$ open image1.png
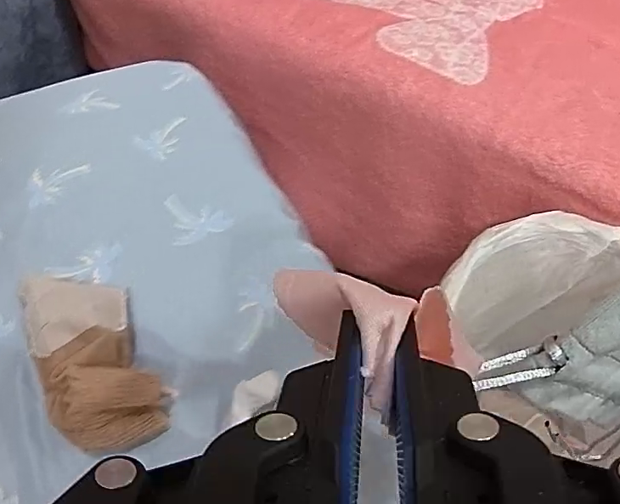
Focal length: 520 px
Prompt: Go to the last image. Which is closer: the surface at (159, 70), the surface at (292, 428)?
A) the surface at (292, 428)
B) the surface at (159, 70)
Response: A

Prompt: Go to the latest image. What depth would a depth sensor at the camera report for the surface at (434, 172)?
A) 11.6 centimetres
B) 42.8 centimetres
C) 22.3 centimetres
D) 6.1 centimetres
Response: B

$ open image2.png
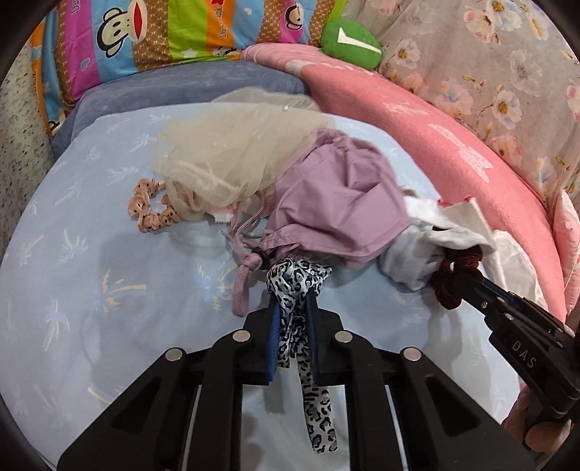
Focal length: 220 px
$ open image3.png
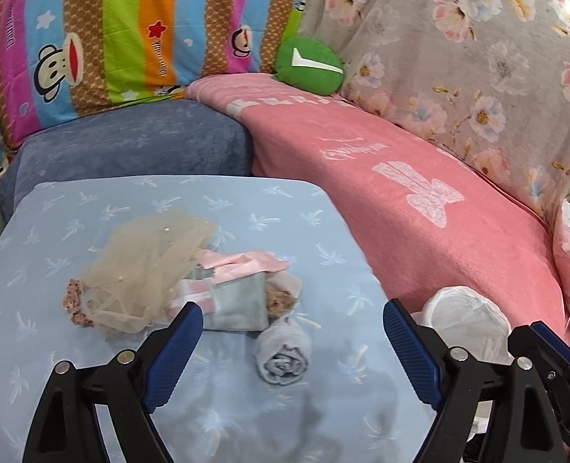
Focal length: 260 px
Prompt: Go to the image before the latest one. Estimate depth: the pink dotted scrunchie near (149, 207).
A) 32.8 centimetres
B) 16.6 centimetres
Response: B

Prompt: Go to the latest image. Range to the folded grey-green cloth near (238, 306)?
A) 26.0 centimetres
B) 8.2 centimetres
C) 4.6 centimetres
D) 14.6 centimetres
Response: A

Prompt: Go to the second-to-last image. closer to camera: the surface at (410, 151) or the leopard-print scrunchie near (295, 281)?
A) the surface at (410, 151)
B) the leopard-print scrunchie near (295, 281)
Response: B

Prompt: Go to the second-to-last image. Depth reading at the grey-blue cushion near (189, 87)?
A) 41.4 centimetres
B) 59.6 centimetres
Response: A

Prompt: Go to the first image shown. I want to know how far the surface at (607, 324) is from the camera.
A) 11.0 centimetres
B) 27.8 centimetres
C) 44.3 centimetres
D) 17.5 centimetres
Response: A

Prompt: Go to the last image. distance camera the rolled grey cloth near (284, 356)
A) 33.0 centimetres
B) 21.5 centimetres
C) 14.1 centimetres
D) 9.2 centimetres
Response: B

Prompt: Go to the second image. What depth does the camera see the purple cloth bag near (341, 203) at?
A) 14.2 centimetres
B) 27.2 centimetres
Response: A

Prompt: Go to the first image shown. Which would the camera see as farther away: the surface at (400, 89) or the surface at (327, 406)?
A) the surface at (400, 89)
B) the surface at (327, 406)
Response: A

